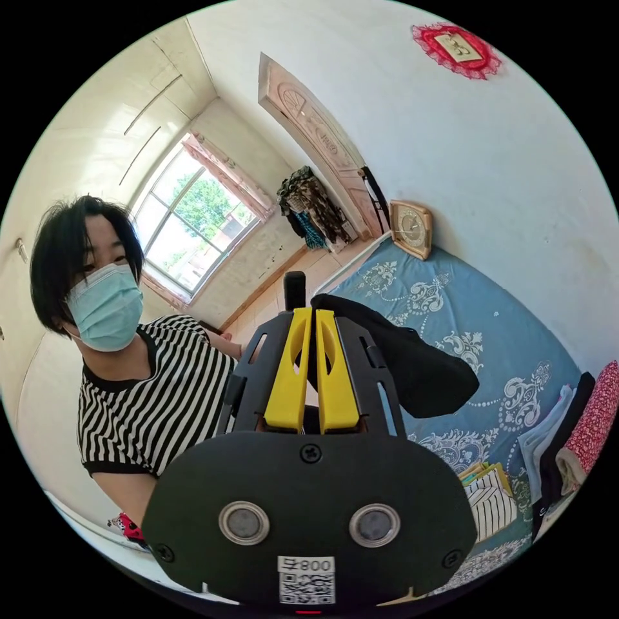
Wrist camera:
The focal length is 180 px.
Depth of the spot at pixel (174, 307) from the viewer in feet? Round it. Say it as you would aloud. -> Twelve feet.
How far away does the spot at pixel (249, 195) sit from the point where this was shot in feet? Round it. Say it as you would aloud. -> Eight feet.
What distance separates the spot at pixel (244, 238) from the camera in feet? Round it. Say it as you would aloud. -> Eleven feet.
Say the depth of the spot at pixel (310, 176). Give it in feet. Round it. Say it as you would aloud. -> Seven feet.
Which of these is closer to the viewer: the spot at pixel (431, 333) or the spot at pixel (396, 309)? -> The spot at pixel (431, 333).
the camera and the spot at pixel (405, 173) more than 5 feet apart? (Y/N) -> N.
